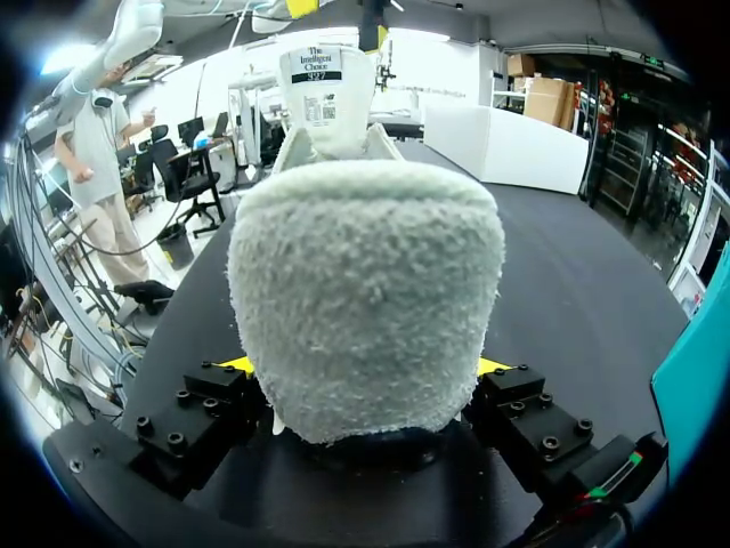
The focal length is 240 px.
Say whether the surface at (510,194) sits closer to the lens than the surface at (445,75) does. (yes/no) -> Yes.
Say whether the surface at (207,219) sits closer to the lens than the surface at (266,312) does. (yes/no) -> No.
Say whether the surface at (194,331) sits closer to the lens than the surface at (359,375) does. (yes/no) -> No.
Let me know the depth of the surface at (260,87). Use millimetres. -> Approx. 1301 mm.
